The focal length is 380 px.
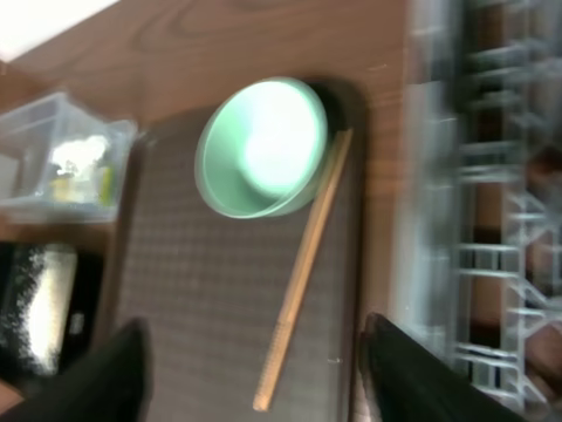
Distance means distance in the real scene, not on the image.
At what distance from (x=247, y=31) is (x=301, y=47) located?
0.09 m

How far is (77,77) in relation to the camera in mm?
627

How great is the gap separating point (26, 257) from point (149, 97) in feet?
1.07

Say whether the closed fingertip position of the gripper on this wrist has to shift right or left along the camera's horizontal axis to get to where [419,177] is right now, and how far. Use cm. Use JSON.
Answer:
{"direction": "right", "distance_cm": 7.6}

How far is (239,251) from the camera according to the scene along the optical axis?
0.36 m

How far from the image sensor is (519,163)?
0.25 metres

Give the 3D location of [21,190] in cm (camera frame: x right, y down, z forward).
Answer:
(-45.9, -3.6, 63.3)

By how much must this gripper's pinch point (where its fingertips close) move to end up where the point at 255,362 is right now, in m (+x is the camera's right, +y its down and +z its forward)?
(-0.014, 0.095, 0.229)

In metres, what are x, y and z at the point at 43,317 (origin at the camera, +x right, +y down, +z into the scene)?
(-0.335, 0.150, 0.508)

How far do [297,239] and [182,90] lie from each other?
0.26 metres

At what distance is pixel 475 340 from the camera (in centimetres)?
24.1

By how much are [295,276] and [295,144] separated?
12.0cm

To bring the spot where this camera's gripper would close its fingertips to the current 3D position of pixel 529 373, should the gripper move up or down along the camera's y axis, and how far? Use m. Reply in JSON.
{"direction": "down", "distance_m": 0.059}

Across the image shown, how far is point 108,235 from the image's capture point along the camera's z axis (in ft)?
1.55

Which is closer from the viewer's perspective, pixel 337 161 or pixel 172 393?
pixel 337 161

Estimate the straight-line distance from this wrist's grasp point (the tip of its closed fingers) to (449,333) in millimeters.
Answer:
159

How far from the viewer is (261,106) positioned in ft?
1.14

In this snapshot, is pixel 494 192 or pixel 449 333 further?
pixel 494 192

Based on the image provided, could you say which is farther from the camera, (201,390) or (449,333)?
(201,390)

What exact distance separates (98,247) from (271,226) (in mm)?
265

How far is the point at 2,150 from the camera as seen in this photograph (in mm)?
609

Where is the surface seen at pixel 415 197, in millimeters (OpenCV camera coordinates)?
(65, -7, 190)

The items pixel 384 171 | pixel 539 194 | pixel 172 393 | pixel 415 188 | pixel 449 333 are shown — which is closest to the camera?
pixel 415 188

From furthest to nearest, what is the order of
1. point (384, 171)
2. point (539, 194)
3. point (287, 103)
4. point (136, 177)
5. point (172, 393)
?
point (136, 177), point (172, 393), point (287, 103), point (384, 171), point (539, 194)

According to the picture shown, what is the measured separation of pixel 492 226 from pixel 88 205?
0.45m

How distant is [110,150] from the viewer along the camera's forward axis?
49.2 cm

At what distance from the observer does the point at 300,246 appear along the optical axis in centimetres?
32.8
